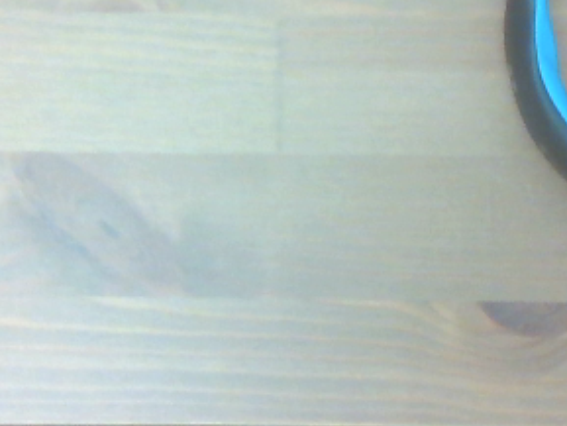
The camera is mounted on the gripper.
Could you estimate how far pixel (358, 207) is from the camera (m)?
Answer:
That's 0.376 m.
Could you estimate how far pixel (434, 350) is from the camera (m)?
Answer:
That's 0.377 m.
Could you estimate how far pixel (420, 293) is from the camera (m)?
Answer:
That's 0.377 m.
Could you estimate how far pixel (275, 22) is from the camera (m)?
Answer:
That's 0.377 m.
Could you estimate how far pixel (169, 344) is from the camera (m)?
Answer:
That's 0.376 m.
Could you estimate how far pixel (234, 222) is from the camera (m)?
Answer:
That's 0.375 m.
Pixel (10, 14) is how far from the camera (m)?
Answer:
The camera is 0.376 m from pixel (10, 14).
